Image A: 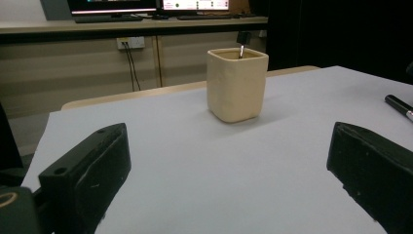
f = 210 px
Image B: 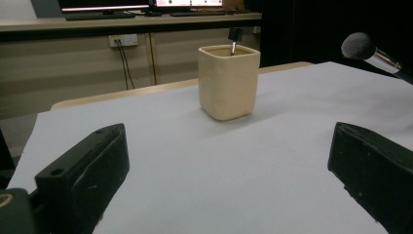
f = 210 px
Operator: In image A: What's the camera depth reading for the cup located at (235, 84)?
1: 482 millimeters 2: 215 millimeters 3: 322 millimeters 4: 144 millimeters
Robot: 3: 322 millimeters
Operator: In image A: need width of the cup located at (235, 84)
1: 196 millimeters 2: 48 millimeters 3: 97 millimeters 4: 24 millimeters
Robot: 3: 97 millimeters
